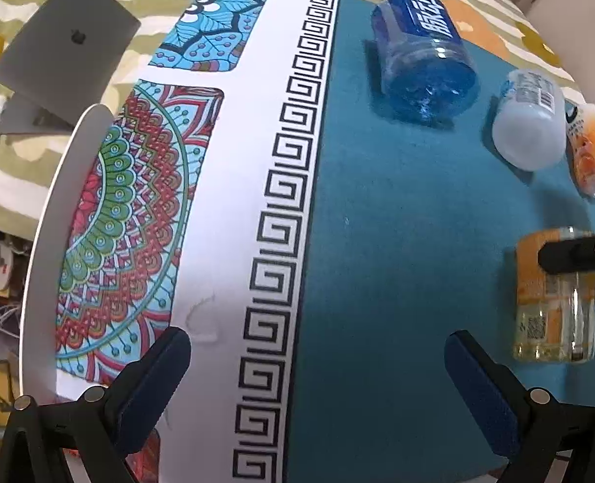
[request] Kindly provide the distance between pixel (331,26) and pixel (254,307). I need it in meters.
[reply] 0.220 meters
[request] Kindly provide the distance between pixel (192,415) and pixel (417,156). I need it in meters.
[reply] 0.196 meters
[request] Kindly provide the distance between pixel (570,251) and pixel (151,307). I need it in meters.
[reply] 0.214 meters
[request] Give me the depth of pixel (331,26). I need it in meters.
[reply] 0.200 meters
